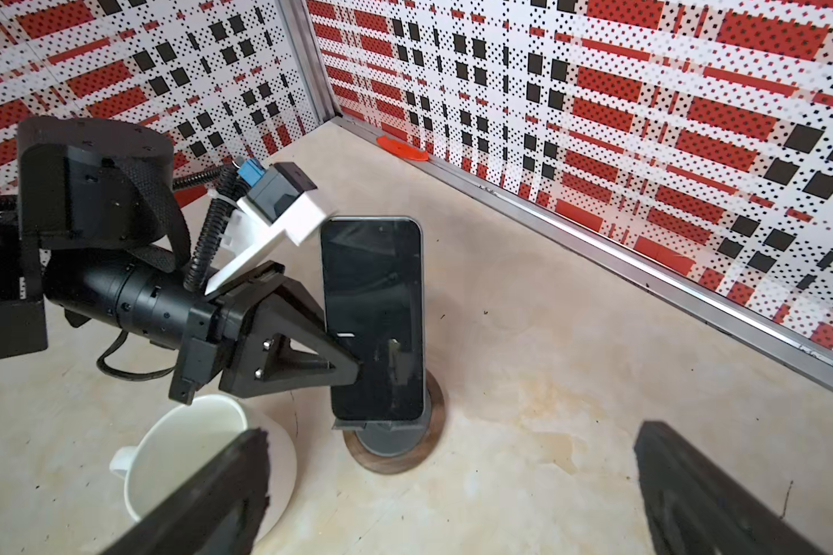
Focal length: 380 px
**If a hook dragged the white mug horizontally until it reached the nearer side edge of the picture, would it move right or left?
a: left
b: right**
a: left

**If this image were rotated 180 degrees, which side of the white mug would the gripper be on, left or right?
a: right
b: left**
b: left

